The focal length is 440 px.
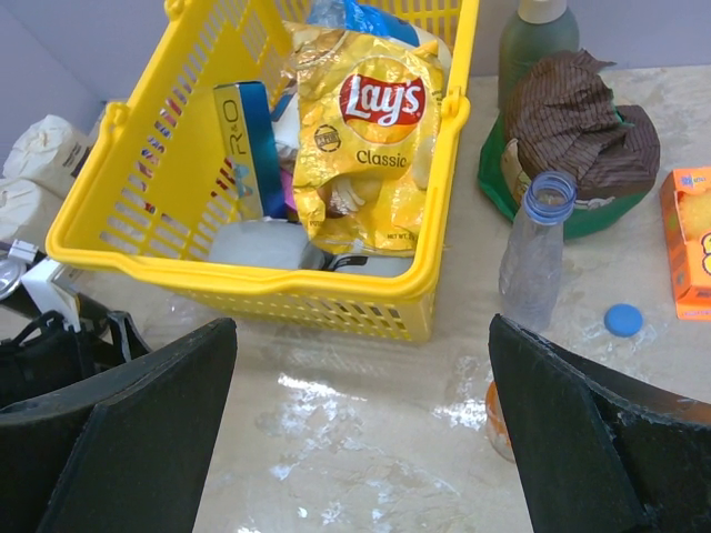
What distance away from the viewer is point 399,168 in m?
0.414

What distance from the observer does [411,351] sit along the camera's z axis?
1.591 ft

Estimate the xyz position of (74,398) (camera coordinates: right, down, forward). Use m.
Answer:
(-0.053, 0.023, 0.079)

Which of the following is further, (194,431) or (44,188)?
(44,188)

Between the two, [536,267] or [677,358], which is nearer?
[536,267]

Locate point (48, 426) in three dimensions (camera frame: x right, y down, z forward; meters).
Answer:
(-0.045, 0.022, 0.061)

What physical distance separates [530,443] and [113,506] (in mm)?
94

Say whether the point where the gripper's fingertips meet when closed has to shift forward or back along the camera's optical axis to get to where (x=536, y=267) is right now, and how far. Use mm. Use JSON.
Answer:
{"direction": "forward", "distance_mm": 196}

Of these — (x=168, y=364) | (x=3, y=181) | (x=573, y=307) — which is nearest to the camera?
(x=168, y=364)

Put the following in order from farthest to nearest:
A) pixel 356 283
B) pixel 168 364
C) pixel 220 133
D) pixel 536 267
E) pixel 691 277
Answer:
pixel 220 133
pixel 691 277
pixel 536 267
pixel 356 283
pixel 168 364

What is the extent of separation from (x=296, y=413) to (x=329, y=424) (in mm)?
42

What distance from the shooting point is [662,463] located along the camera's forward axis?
62 mm

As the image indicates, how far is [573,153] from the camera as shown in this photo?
15.47 inches

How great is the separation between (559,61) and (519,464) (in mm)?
426

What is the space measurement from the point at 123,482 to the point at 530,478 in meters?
0.094

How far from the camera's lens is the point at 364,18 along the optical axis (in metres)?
0.446

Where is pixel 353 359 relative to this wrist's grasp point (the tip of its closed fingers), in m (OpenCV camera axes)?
(-0.011, 0.080, 0.348)

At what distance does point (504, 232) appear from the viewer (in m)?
0.514

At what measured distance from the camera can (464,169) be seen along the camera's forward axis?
565mm

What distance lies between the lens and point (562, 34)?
459 millimetres

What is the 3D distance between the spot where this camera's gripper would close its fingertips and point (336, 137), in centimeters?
27.2

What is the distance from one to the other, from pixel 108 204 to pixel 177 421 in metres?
0.347

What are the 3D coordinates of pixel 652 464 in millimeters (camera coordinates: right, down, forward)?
(43, 29, 64)

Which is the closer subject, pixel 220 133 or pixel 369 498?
pixel 369 498

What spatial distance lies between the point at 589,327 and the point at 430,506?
0.790ft

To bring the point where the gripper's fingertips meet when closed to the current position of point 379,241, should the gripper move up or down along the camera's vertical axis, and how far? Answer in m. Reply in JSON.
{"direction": "up", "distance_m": 0.048}

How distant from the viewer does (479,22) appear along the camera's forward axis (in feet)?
1.807
